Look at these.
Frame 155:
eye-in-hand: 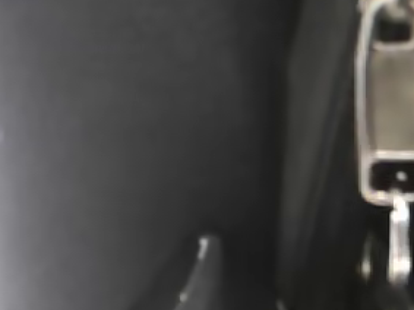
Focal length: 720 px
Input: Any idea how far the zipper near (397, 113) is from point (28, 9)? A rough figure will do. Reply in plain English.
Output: Just about 6 cm.
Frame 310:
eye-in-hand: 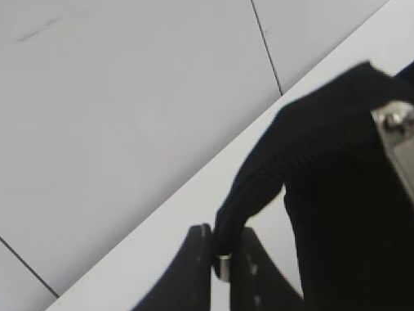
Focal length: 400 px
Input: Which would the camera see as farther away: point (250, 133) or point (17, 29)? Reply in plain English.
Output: Point (250, 133) is more distant.
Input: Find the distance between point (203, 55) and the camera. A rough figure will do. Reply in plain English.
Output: Around 50 cm.
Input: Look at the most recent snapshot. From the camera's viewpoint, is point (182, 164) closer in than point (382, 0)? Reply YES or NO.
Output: YES
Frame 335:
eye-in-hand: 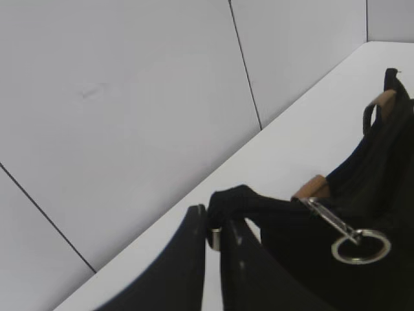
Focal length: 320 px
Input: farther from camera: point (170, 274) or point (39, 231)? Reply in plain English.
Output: I think point (39, 231).
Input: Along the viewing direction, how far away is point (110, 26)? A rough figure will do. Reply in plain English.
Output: Close to 43 cm.
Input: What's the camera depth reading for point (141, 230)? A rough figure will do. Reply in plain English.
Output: The depth is 55 cm.
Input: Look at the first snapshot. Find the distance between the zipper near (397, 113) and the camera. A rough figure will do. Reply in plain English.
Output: The depth is 9 cm.
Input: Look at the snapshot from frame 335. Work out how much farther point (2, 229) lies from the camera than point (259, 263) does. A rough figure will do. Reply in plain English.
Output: 33 cm farther.
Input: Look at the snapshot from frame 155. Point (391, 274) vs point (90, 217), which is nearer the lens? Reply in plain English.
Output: Closer: point (391, 274)
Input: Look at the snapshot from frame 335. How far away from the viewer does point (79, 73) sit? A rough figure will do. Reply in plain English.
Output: Approximately 42 cm.
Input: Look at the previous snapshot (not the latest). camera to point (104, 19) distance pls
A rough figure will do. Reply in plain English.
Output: Depth: 42 cm.
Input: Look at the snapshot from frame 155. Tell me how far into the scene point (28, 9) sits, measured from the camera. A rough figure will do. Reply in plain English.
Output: I'd estimate 12 cm.
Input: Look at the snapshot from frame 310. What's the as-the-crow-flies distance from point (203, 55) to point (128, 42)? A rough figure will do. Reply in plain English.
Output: 10 cm or so.
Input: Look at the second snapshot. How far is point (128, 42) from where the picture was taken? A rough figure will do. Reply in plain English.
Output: It's about 44 cm away.
